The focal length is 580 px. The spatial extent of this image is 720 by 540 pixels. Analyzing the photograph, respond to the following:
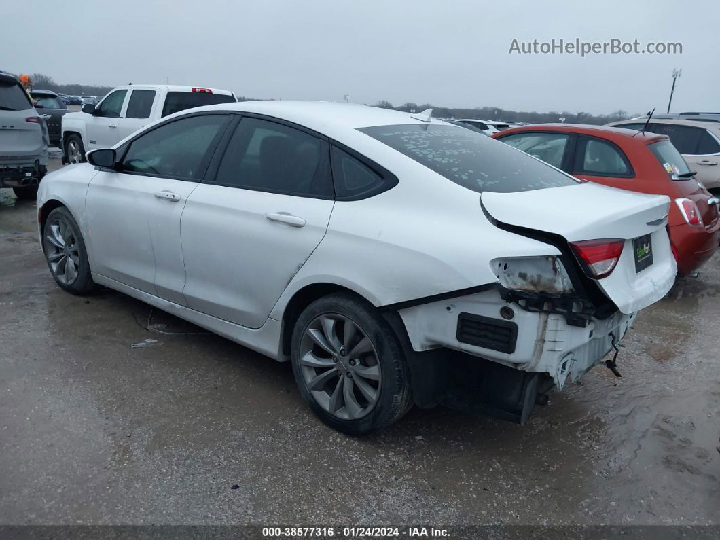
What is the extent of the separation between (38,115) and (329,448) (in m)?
8.32

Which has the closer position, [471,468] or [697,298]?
[471,468]

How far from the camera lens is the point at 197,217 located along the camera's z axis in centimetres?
361

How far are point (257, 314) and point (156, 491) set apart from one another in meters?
1.11

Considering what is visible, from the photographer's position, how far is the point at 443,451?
3070 millimetres

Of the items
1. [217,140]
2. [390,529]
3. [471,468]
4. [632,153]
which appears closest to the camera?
[390,529]

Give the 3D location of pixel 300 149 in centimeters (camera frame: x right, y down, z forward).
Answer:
(-34, -69, 332)

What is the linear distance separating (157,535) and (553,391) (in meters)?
2.50

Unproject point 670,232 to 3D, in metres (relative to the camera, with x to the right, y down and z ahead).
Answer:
(2.89, -0.35, 5.43)

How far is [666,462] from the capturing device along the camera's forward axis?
9.91 feet

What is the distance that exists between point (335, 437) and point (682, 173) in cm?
463

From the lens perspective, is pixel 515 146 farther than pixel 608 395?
Yes

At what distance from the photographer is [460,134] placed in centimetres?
367

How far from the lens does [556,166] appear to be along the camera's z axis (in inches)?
240

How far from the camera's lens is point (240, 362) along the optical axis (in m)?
3.97

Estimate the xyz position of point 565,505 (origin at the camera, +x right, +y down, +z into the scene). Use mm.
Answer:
(940, 1079, 2676)

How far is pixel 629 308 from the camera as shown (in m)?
2.63

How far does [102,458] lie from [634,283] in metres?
2.69

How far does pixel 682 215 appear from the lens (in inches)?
215

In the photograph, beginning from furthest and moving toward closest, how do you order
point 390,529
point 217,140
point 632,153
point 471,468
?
1. point 632,153
2. point 217,140
3. point 471,468
4. point 390,529

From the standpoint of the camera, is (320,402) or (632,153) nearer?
(320,402)

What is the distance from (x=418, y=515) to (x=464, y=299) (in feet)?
3.18

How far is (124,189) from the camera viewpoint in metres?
4.19
